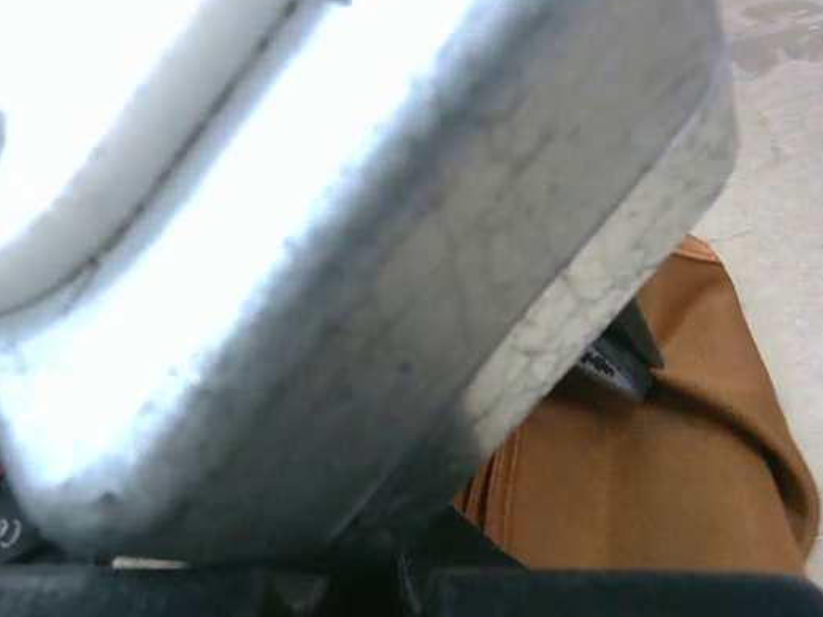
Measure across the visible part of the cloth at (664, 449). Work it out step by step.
Real size ≈ 6.9 cm
Edges: (580, 374), (801, 571)
Size in the image = sqrt((801 - 580)^2 + (571 - 374)^2) = 296 px
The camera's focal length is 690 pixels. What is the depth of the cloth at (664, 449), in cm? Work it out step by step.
Depth = focal length * real size / size in the image = 690 * 6.9 / 296 = 16.1 cm
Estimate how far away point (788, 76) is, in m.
0.23
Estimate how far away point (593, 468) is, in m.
0.19
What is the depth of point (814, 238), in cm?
19.9
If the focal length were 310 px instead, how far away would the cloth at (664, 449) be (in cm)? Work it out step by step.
Depth = focal length * real size / size in the image = 310 * 6.9 / 296 = 7.2 cm
